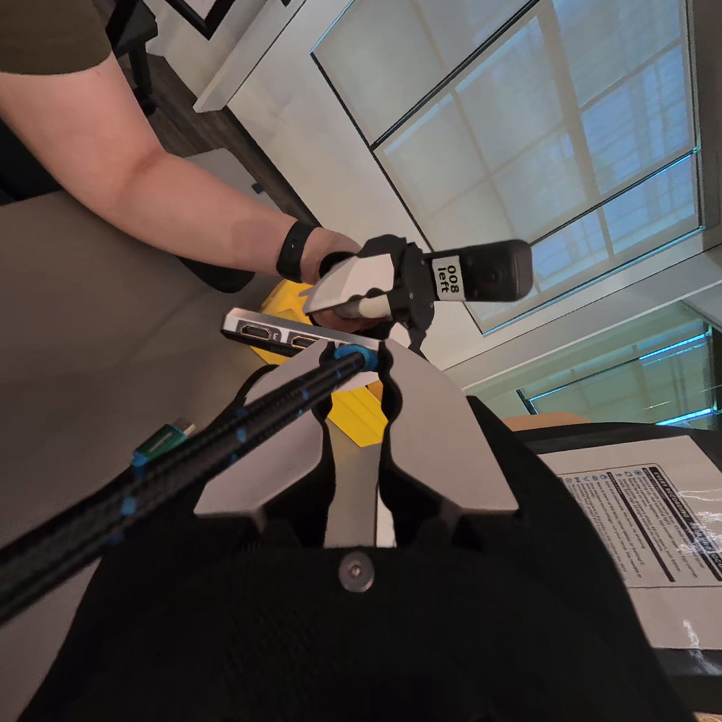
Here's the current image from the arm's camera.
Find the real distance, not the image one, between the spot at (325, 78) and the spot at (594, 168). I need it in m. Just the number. 2.26
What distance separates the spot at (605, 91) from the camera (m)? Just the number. 2.20
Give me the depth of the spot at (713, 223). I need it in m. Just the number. 2.63
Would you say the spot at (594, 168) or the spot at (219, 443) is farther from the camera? spot at (594, 168)
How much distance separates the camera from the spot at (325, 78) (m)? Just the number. 2.18
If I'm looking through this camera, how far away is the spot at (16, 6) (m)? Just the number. 0.21
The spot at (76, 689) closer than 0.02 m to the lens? No.
